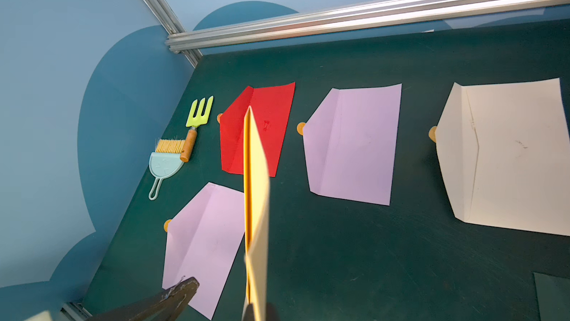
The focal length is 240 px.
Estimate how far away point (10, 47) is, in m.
0.437
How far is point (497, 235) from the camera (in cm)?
31.7
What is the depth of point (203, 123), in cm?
64.0
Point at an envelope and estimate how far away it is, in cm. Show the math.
Position in the image: (505, 156)
Opposite edges: (492, 84), (518, 229)
Size in the image = sqrt((518 - 492)^2 + (229 - 84)^2) = 147 px
Physical size ≈ 22.0 cm
Depth = focal length * physical size / size in the image = 240 * 22.0 / 147 = 35.9 cm
